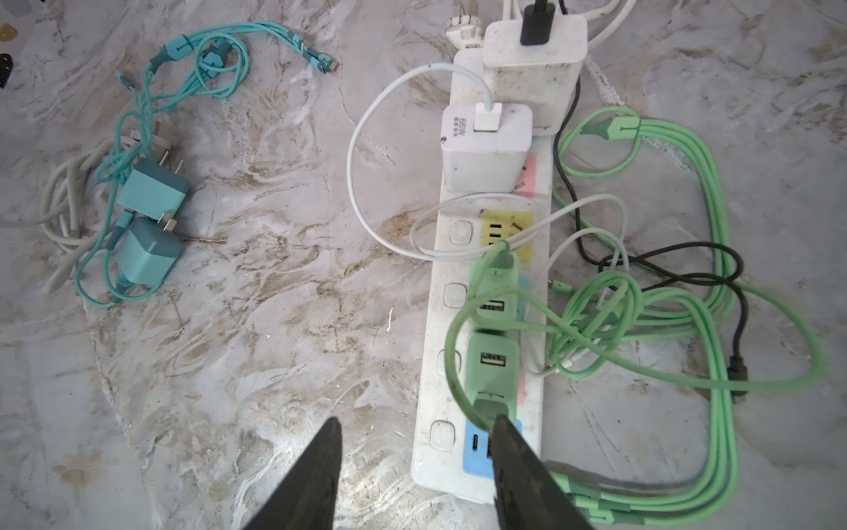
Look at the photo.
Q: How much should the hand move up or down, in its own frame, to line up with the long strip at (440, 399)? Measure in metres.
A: Move the gripper 0.073 metres down.
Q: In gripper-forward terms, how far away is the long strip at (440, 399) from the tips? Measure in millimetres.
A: Approx. 73 millimetres.
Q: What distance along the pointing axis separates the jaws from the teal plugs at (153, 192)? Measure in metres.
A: 0.207 metres more.
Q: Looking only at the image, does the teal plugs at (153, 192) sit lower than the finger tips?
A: No.
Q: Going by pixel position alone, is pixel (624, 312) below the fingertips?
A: No.
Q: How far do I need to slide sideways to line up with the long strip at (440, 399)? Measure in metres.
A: 0.014 metres right.
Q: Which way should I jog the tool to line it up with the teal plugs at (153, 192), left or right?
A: It's left for the teal plugs at (153, 192).
